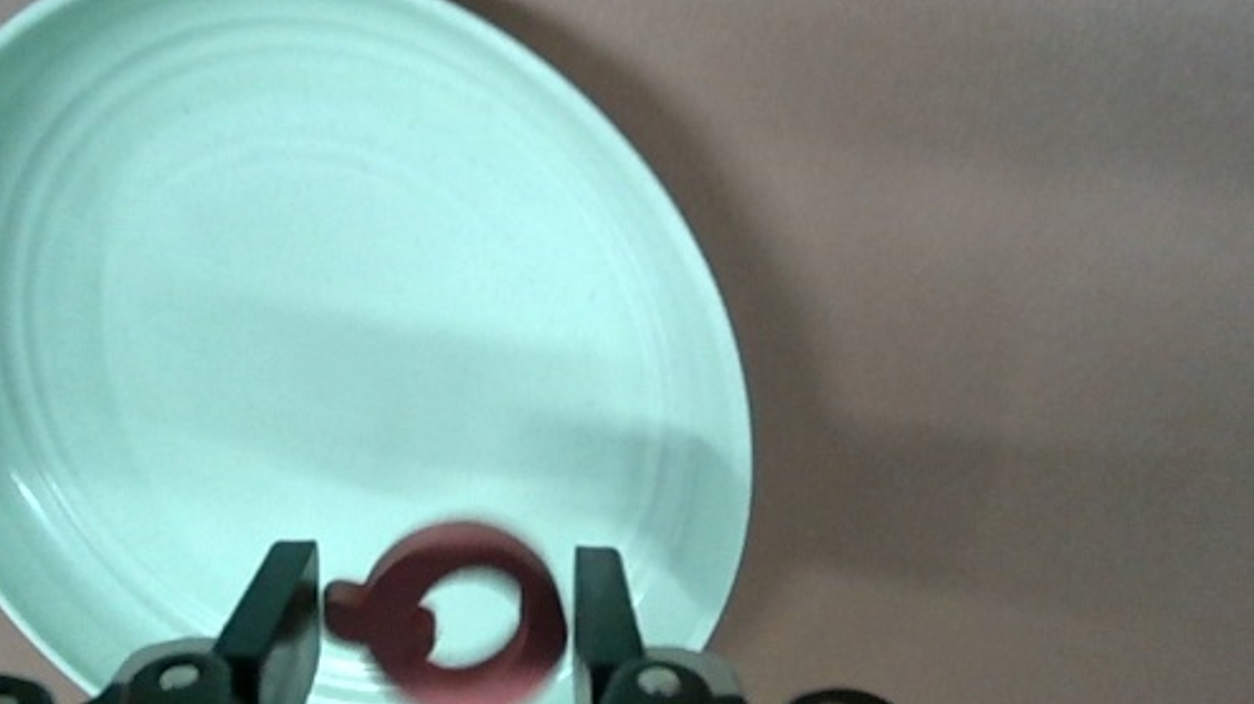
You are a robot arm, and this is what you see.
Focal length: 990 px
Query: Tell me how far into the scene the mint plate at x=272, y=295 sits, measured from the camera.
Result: 226 mm.
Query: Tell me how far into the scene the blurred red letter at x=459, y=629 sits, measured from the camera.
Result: 234 mm.
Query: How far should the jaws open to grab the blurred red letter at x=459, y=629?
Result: 32 mm.
